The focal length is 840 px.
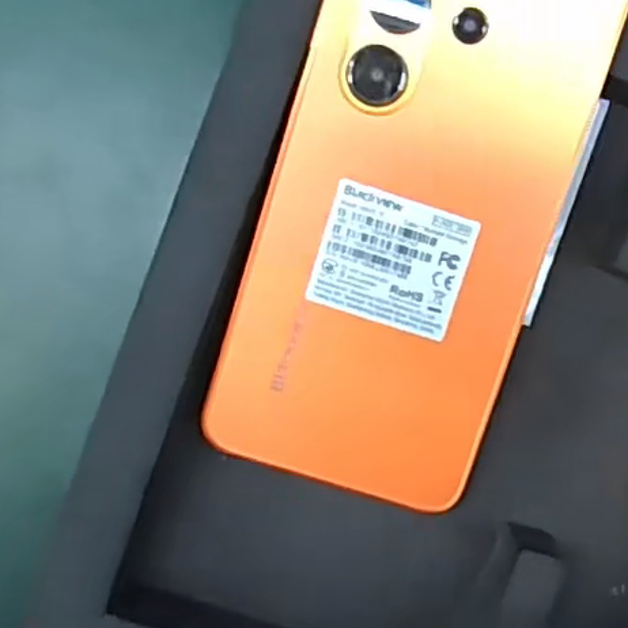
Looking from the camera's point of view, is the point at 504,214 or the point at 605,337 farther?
the point at 605,337

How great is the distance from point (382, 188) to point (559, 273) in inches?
2.48

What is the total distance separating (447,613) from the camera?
9.64 inches

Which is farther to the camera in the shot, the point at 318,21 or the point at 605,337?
the point at 605,337

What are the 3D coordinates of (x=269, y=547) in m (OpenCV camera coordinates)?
(-0.011, 0.065, 0.246)

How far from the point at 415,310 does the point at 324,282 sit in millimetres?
26

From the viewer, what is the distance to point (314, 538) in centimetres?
24.7

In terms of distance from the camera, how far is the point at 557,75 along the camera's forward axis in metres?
0.21

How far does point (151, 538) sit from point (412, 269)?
0.331 feet

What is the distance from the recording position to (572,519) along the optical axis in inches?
9.76

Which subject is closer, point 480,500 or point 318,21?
point 318,21

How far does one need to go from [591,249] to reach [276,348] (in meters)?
0.10

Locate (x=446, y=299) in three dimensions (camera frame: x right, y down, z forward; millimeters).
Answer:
(37, -4, 230)

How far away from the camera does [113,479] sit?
0.24m

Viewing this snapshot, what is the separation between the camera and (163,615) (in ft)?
0.79

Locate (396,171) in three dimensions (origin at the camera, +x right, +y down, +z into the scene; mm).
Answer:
(22, -38, 223)

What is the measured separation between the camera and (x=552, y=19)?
0.690 ft

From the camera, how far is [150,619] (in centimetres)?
24.1

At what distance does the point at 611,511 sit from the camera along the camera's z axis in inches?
9.77

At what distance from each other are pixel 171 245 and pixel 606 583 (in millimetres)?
160

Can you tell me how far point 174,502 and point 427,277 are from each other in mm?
92
